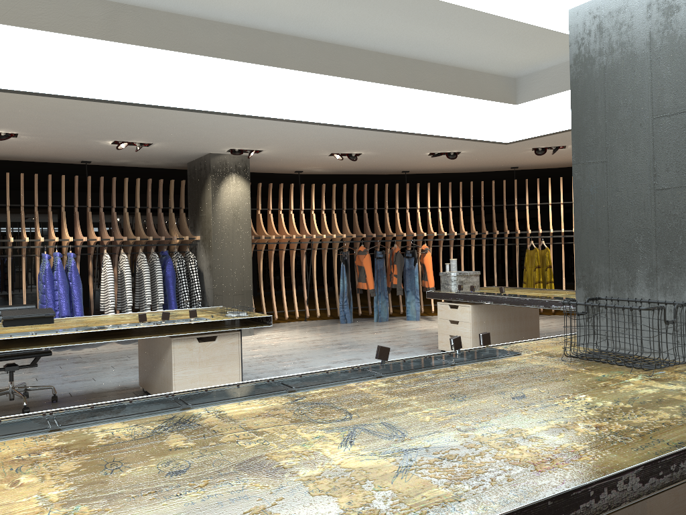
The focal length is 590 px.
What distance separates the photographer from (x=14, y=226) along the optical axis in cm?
1462

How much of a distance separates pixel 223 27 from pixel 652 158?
2.66 meters

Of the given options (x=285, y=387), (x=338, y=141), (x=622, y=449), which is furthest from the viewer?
(x=338, y=141)

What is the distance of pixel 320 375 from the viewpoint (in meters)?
2.51

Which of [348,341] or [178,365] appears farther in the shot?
[348,341]

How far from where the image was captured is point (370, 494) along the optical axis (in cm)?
131

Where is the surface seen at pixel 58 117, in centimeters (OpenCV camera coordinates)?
(-304, -139, 635)

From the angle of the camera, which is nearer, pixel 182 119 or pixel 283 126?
pixel 182 119

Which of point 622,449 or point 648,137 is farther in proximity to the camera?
point 648,137

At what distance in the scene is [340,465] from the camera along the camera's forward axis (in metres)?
1.49

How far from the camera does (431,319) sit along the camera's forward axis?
10.7m

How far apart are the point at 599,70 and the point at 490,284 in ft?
58.1

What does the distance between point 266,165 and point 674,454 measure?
9221 millimetres

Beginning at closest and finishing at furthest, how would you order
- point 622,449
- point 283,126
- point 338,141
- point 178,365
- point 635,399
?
point 622,449 < point 635,399 < point 178,365 < point 283,126 < point 338,141

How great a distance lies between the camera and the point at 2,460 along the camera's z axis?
159 cm

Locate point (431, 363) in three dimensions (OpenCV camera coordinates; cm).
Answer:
(40, 53, 271)

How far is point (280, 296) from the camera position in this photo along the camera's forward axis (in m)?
17.3

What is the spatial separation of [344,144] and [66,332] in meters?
5.12

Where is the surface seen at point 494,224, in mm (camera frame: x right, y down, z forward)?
(2794, -424, 10986)

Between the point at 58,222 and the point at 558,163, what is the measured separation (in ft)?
39.4

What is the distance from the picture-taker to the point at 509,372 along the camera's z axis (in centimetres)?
254

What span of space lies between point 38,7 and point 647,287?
3498 mm

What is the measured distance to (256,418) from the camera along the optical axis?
1.93m
